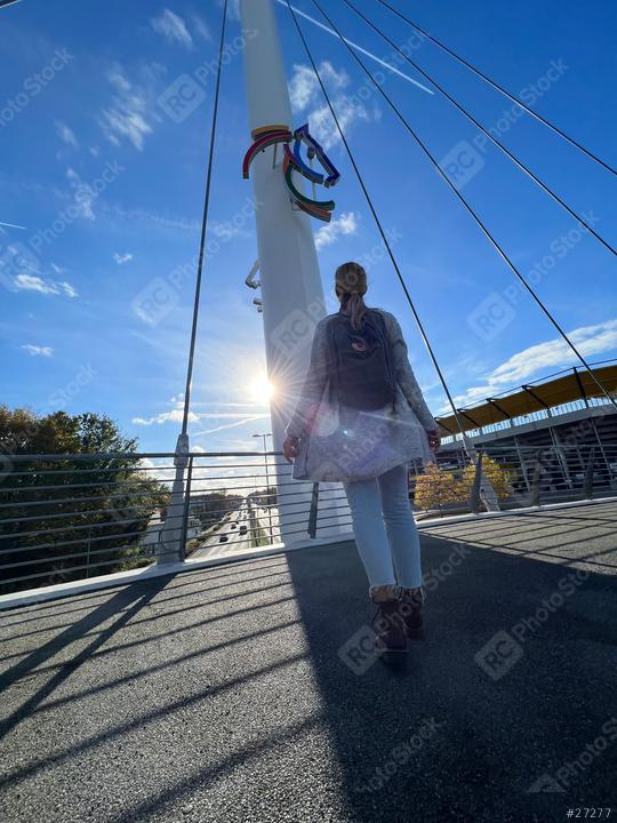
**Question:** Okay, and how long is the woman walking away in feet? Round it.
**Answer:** ~5 ft

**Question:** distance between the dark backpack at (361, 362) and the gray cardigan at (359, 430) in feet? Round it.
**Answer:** ~1 ft

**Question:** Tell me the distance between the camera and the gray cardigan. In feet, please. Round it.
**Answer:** ~6 ft

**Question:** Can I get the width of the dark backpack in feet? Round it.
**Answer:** ~1 ft

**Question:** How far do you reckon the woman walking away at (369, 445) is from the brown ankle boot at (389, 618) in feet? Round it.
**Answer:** ~2 ft

